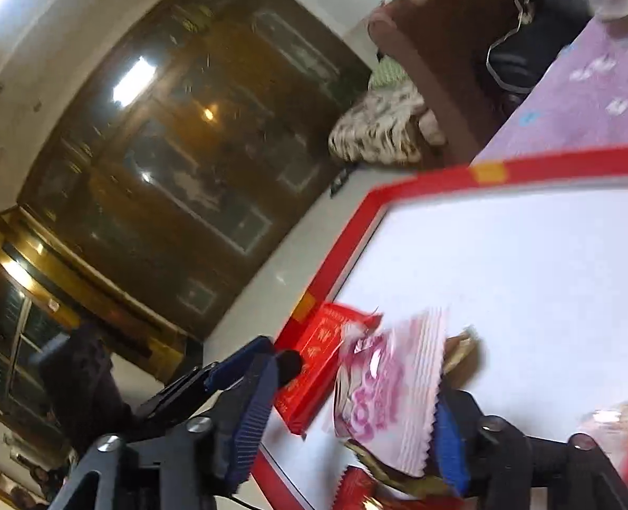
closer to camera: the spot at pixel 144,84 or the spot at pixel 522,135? the spot at pixel 522,135
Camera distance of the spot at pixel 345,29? roughly 2.61 m
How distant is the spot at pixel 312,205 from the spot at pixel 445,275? roughly 2.97 m
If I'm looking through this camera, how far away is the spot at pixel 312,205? roughly 3.12 m
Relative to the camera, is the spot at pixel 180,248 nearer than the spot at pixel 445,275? no
